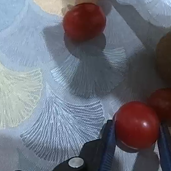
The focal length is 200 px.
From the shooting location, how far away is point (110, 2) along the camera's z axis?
6.21 inches

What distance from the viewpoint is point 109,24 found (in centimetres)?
15.1

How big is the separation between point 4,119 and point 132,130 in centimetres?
8.0

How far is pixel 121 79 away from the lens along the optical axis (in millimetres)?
138

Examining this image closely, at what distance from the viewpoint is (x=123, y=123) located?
0.363ft

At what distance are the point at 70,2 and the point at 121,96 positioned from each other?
0.279ft

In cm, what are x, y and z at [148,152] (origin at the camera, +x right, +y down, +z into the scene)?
(4.2, 4.7, 12.5)

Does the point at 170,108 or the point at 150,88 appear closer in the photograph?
the point at 170,108

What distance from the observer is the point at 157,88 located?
0.14 meters

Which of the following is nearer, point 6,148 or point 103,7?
point 6,148

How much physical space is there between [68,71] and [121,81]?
3.8cm

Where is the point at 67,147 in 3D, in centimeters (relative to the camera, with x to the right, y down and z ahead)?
(-1.3, 3.9, 12.0)

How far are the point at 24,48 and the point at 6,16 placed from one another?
0.03 meters

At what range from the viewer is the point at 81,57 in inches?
5.44

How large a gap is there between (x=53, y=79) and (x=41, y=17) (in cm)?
5.0

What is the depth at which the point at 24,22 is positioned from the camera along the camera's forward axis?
0.14m

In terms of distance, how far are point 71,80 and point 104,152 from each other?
5.7 cm

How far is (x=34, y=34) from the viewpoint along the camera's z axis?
13.7cm

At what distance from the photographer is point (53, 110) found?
0.409ft

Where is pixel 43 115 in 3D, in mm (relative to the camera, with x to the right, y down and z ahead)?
(-27, 19, 123)

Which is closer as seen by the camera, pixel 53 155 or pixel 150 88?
pixel 53 155
